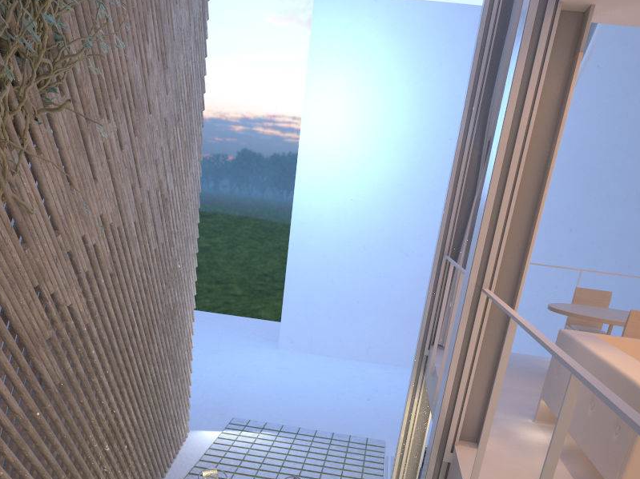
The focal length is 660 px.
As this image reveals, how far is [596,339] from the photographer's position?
91.4 inches

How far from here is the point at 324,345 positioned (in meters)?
10.3

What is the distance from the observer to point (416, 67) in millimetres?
10090

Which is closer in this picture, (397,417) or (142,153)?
(142,153)

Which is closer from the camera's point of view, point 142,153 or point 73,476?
point 73,476

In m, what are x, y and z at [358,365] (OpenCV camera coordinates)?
(0.58, 1.73, 9.92)

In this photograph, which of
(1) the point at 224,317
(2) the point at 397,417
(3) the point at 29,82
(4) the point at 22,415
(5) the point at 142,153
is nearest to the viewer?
(4) the point at 22,415

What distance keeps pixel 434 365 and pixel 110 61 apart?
1.97 meters

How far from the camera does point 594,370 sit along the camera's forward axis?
1.99 metres

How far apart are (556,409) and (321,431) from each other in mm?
4504

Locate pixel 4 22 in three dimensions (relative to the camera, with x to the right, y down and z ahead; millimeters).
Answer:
(-883, -557, 2213)

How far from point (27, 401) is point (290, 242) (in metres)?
8.05

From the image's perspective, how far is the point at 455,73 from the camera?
10043 millimetres

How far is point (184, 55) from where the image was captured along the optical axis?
16.4 ft

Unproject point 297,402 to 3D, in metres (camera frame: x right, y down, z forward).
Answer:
(-0.24, 1.73, 7.52)

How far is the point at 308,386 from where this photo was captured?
328 inches

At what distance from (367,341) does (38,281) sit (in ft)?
26.5

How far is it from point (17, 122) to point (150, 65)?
1.76 m

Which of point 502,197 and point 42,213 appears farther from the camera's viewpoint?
point 42,213

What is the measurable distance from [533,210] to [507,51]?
1.71 meters

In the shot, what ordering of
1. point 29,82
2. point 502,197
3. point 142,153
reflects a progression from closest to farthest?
point 502,197 → point 29,82 → point 142,153

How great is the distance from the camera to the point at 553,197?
32.6ft

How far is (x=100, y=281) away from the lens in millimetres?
3195
